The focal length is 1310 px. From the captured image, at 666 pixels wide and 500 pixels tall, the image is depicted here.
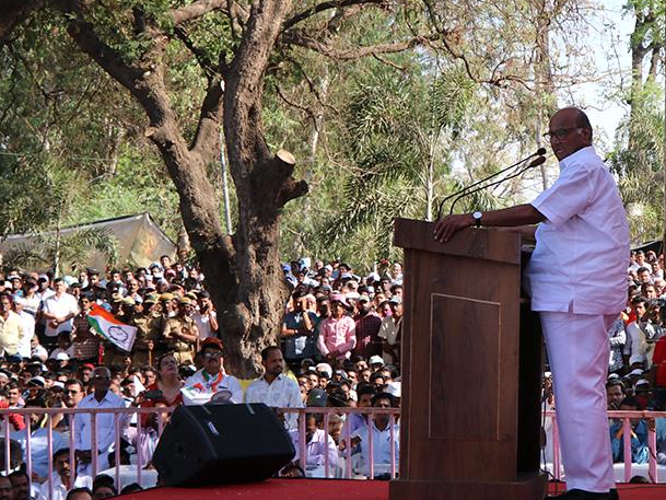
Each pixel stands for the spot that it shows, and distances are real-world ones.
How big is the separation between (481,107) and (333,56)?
460 cm

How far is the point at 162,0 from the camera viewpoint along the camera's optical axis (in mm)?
13468

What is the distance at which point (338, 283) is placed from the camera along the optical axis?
18.6 metres

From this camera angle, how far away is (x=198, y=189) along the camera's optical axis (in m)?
13.9

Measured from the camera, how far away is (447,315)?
200 inches

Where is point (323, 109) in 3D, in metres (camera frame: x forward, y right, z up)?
(17.71, -0.13, 1.89)

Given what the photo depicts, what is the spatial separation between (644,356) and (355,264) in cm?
1184

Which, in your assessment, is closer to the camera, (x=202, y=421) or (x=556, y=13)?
(x=202, y=421)

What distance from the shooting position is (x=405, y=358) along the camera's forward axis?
518cm

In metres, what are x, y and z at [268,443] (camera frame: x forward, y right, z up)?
(6.35, -0.31, -0.94)

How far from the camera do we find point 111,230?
2796 centimetres

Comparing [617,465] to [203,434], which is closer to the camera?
[203,434]

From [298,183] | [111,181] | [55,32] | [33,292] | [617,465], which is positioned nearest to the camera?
[617,465]

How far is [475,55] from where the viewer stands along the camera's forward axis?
1544 cm

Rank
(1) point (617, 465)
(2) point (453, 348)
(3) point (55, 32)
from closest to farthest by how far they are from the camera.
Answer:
(2) point (453, 348)
(1) point (617, 465)
(3) point (55, 32)

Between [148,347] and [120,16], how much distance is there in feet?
14.9

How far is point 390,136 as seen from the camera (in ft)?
71.4

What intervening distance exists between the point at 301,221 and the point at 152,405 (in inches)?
836

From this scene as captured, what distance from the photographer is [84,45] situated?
13.7 metres

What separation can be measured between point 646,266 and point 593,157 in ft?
50.7

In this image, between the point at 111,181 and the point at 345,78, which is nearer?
the point at 345,78

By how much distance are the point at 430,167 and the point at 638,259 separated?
393 cm

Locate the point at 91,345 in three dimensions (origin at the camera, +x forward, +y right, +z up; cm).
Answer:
(1728, -319, -125)
